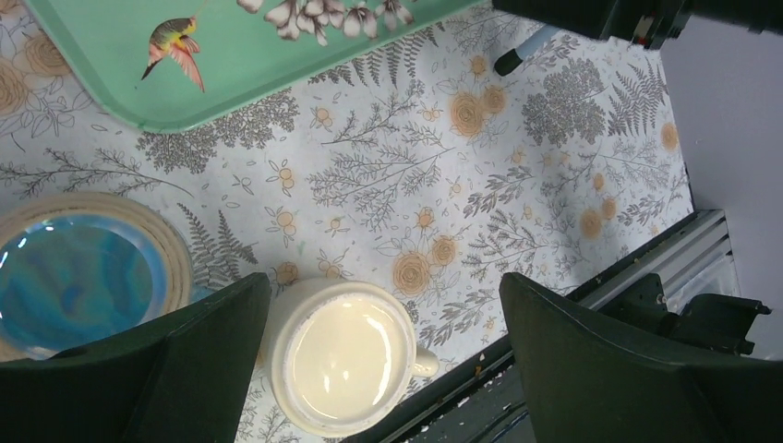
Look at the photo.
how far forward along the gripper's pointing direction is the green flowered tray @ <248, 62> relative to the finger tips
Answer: ~21.3 cm.
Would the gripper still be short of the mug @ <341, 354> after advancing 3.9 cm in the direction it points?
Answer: No.
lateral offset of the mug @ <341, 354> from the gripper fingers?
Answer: Left 3.1 cm.
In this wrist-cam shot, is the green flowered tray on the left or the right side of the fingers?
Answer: Left.
